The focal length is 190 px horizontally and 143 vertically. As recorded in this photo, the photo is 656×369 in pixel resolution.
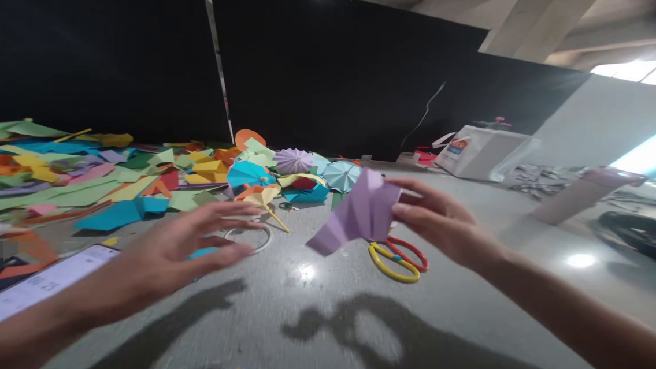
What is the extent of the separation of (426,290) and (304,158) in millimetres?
491

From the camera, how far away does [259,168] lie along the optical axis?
1.536 feet

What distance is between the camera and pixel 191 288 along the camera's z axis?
0.25 m

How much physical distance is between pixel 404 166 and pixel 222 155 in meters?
0.77

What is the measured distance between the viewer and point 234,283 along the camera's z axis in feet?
0.88

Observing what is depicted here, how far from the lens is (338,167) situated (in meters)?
0.56

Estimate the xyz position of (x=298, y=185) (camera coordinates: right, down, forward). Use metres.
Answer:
(-0.084, 0.003, 0.528)

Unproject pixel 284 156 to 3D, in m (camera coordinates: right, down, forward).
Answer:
(-0.129, -0.112, 0.544)

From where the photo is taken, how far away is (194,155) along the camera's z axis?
55.7cm

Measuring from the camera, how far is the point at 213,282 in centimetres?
26.4

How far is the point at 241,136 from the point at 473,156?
0.93 meters

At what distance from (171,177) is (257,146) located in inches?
10.35

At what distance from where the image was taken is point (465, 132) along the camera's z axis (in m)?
0.82

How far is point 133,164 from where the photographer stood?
0.54 metres

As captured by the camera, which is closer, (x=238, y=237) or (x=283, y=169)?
(x=238, y=237)

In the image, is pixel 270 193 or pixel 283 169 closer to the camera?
pixel 270 193

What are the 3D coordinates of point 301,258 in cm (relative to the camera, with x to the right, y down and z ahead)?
(-4.6, 17.2, 32.7)

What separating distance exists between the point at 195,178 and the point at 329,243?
0.48 meters

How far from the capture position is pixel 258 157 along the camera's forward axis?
20.77 inches

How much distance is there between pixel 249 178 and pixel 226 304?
0.949 ft
